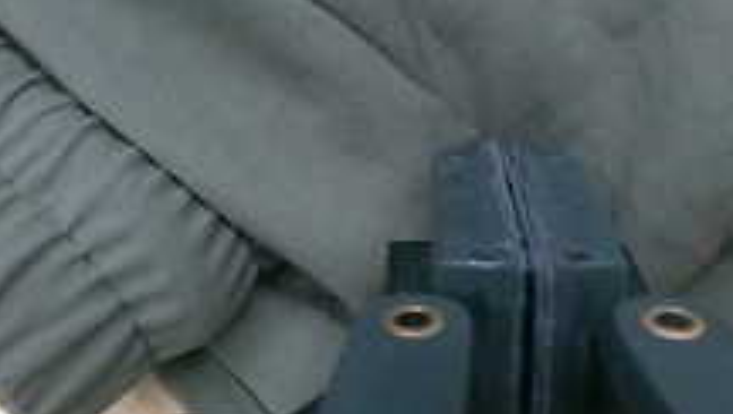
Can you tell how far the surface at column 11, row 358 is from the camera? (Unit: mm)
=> The surface at column 11, row 358 sits about 115 mm away.
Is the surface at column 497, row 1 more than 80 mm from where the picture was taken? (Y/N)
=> Y
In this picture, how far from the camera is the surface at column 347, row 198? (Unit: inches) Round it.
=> It's about 5 in away.
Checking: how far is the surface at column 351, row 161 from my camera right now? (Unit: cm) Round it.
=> Close to 13 cm.
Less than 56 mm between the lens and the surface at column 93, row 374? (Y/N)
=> N
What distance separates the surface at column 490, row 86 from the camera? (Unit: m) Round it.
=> I'd estimate 0.13 m.
